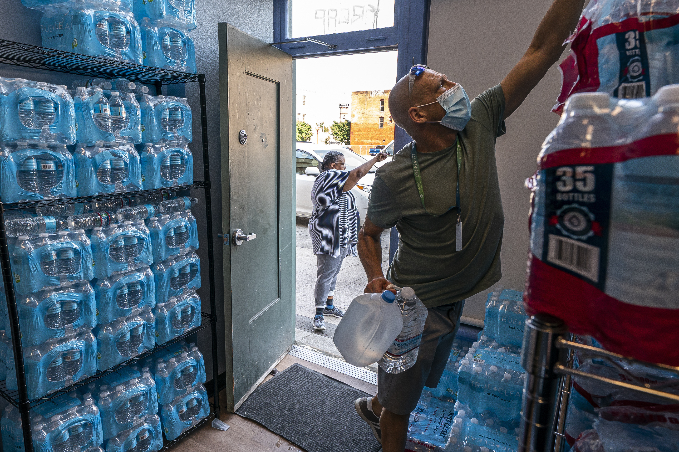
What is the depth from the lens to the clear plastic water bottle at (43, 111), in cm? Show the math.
Edges: (41, 98), (41, 128)
Actual span parallel to the image plane ~ 11.0 cm
Span in the image = 128 - 98 = 30 px
Focal length ~ 410 px
Depth = focal length * actual span / span in the image = 410 * 11.0 / 30 = 150.3 cm
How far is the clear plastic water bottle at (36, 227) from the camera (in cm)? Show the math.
Edges: (5, 229), (67, 222)
Actual span parallel to the image plane ~ 24.3 cm
Span in the image = sqrt((67 - 5)**2 + (229 - 222)**2) = 62 px
Depth = focal length * actual span / span in the image = 410 * 24.3 / 62 = 160.7 cm
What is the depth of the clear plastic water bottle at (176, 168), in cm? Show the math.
Edges: (175, 155), (176, 178)
Actual span parallel to the image plane ~ 12.2 cm
Span in the image = sqrt((176 - 175)**2 + (178 - 155)**2) = 23 px
Depth = focal length * actual span / span in the image = 410 * 12.2 / 23 = 217.5 cm
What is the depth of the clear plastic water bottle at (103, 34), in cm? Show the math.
Edges: (103, 19), (104, 45)
Actual span parallel to the image plane ~ 10.8 cm
Span in the image = sqrt((104 - 103)**2 + (45 - 19)**2) = 26 px
Depth = focal length * actual span / span in the image = 410 * 10.8 / 26 = 170.3 cm
